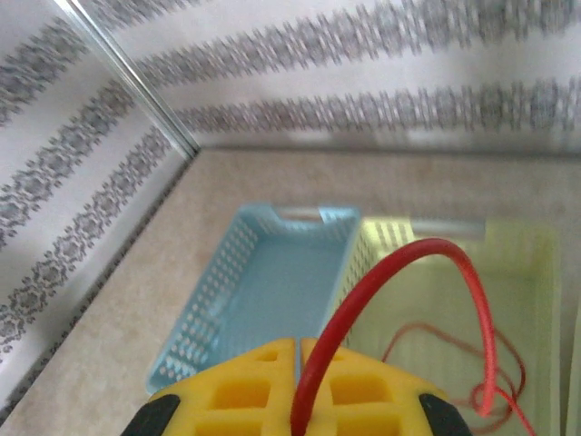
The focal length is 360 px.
How far is point column 101, row 385 from where the picture was taken? (Unit: inches) Roughly is fine.
23 in

Depth to point column 14, row 212, please. (Unit: inches) Roughly is fine.
25 in

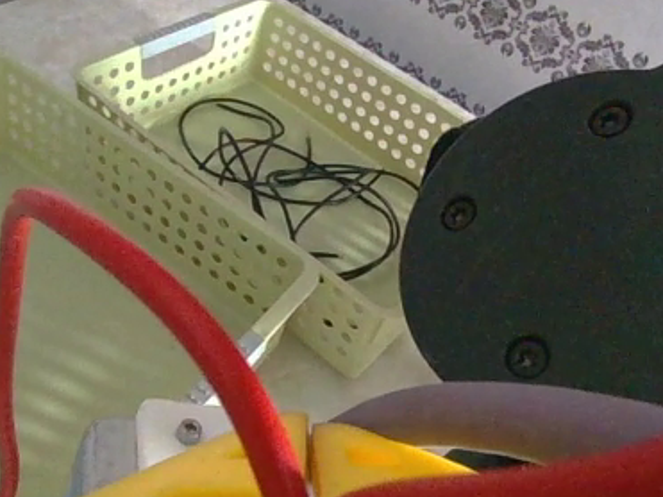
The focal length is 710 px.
How far is point column 41, row 345 from where the picture was taken? (Unit: inches) Roughly is fine.
17 in

Depth to point column 483, row 192, please. (Unit: inches) Roughly is fine.
5 in

